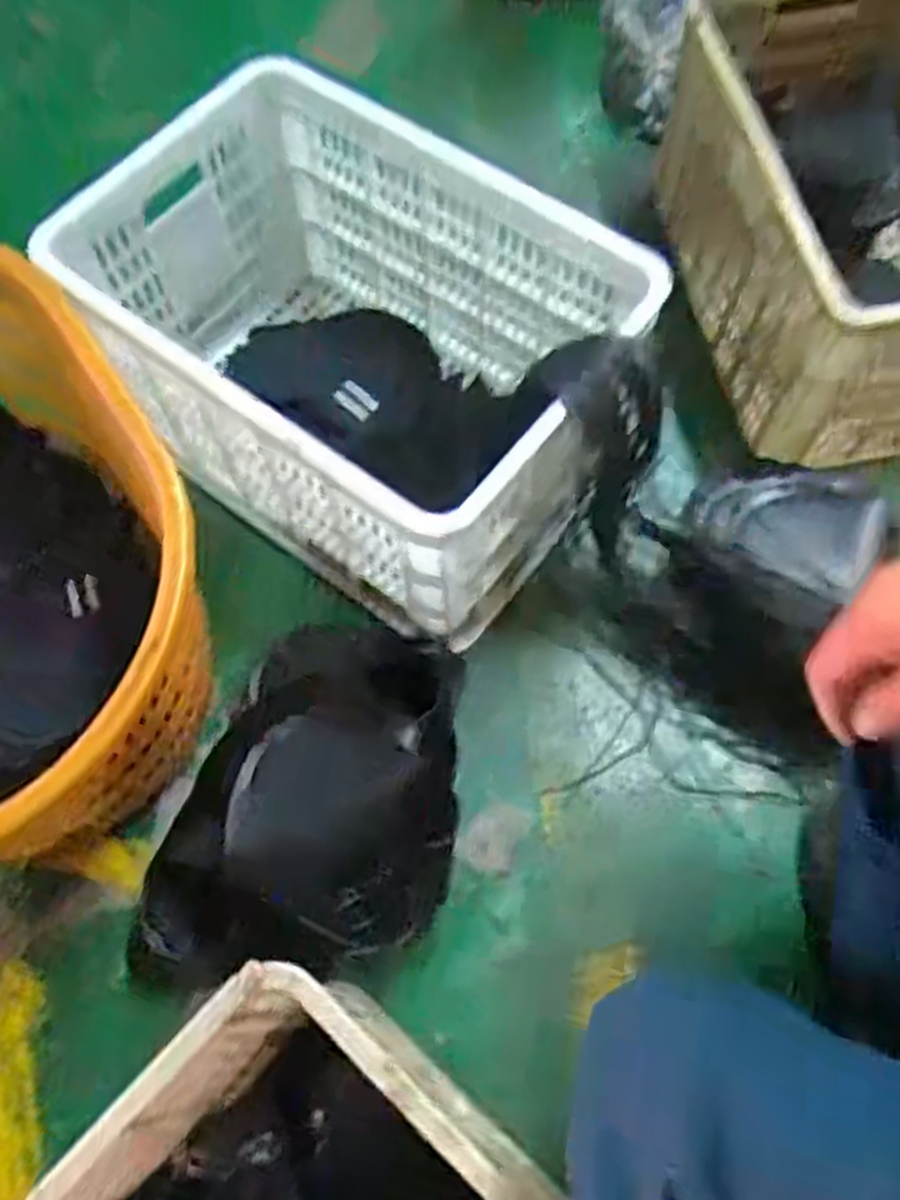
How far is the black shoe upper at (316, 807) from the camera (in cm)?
86.0
